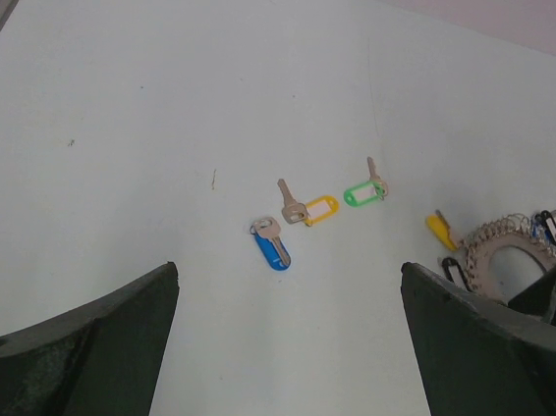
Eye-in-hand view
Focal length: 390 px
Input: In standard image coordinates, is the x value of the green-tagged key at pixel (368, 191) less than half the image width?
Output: No.
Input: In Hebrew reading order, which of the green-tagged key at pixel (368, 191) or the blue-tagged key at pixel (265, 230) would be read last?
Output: The blue-tagged key.
